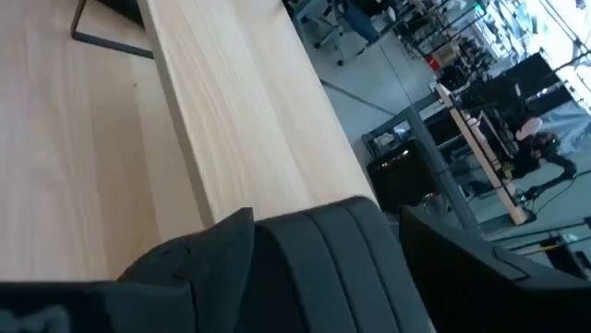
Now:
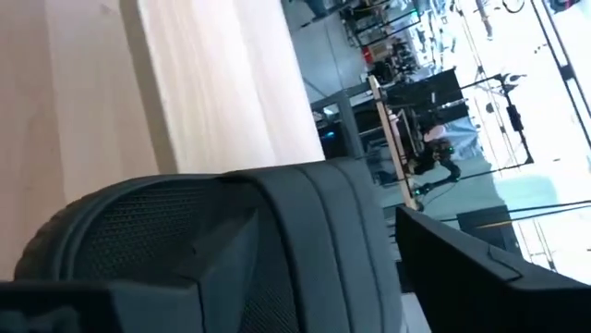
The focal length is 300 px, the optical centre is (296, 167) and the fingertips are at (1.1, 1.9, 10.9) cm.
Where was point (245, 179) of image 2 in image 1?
[260, 229]
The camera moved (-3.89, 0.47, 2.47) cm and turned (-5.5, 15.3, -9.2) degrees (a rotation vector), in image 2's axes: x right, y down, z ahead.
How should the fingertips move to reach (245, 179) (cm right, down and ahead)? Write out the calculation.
In image 1: (260, 229)
Lens distortion: small
Without the rotation = (260, 229) rotated by (5.5, -15.3, 9.2) degrees = (167, 189)
Parallax in x = 167 - 245 = -78 px
Pixels from centre = 167 - 296 = -129 px
Depth = (focal length * move right - pixels from centre * move ahead) / parallax = (300 * (-3.89) - (-129) * 2.47) / (-78) = (-1167 - (-318.63)) / (-78) = -848.37 / (-78) = 10.9 cm
Right of the camera = (x - centre x) * depth / focal length = (245 - 296) * 10.9 / 300 = -1.9 cm
Down from the camera = (y - centre y) * depth / focal length = (179 - 167) * 10.9 / 300 = 0.4 cm
From the fingertips = (right, down, depth) - fingertips = (-1.9, 0.4, 10.9) - (1.1, 1.9, 10.9) = (-3.0, -1.5, 0.0) cm
Is that point where the fingertips would close? maybe
